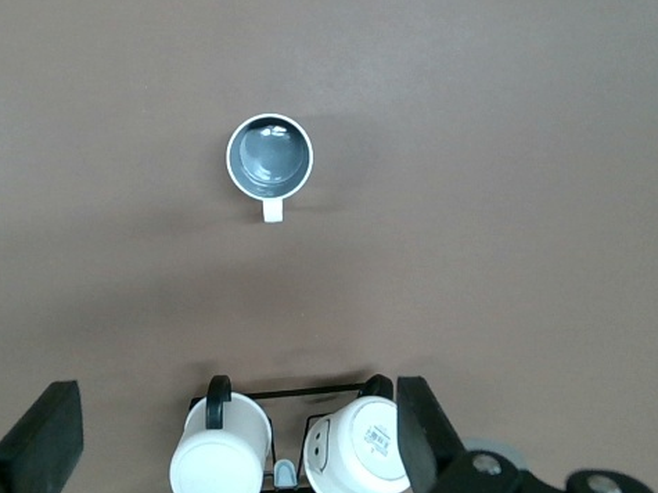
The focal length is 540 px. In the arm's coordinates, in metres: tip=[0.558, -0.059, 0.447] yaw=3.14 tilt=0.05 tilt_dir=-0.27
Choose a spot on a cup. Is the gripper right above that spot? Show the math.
Cup: pixel (269, 157)
Going straight down, the gripper lands at: (280, 212)
Offset right in the image: about -0.013 m
Offset up in the image: about 0.055 m
Image right, in the arm's axes = (cos(yaw), sin(yaw)) = (cos(3.14), sin(3.14)) = (-1.000, 0.002)
Image up, in the arm's axes = (-sin(yaw), cos(yaw)) = (-0.002, -1.000)
Move = offset right * image right + offset up * image up = -0.013 * (-1.000, 0.002) + 0.055 * (-0.002, -1.000) = (0.013, -0.055) m
Goal = tip + move = (0.558, -0.059) + (0.013, -0.055) = (0.571, -0.114) m
Distance to move = sqrt(0.013^2 + (-0.055)^2) = 0.057 m
Lined up (within 0.02 m)? 0.057 >= 0.02, so no
